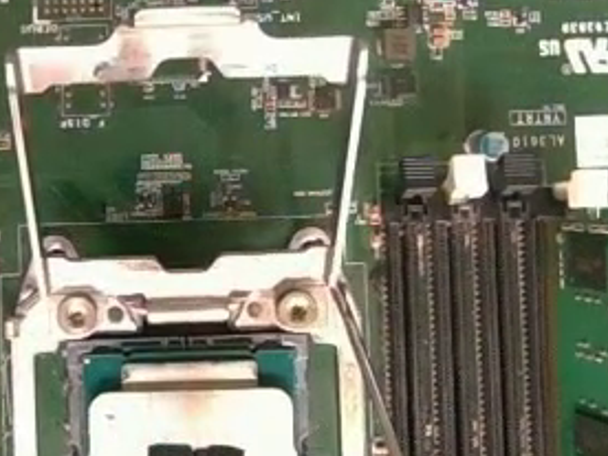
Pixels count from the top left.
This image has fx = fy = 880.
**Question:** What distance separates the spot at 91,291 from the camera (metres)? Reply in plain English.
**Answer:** About 0.181 m.

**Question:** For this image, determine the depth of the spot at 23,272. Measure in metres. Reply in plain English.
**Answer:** About 0.185 m.

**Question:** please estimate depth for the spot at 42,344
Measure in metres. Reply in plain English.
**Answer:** It's 0.185 m away.

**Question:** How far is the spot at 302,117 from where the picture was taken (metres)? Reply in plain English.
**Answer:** 0.195 m from the camera.

